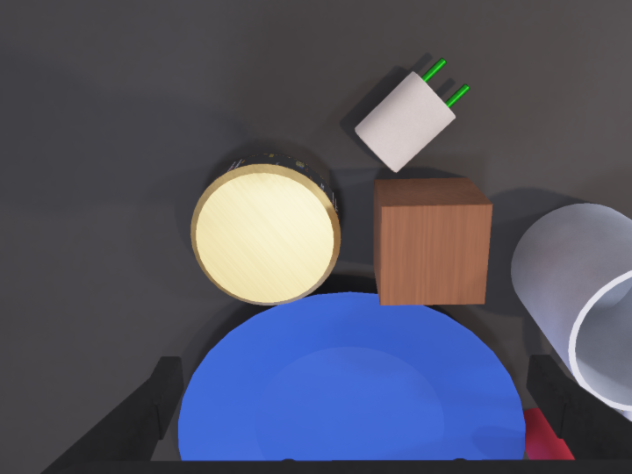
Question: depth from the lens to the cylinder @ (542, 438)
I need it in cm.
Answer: Estimated at 35.6 cm.

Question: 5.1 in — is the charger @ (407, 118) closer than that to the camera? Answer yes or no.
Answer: No.

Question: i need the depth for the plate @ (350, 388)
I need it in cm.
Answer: The depth is 37.7 cm.

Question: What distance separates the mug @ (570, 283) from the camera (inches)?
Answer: I'd estimate 10.7 in.

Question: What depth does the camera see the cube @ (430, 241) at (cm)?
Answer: That's 28.4 cm.

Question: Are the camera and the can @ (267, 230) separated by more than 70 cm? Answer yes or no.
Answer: No.

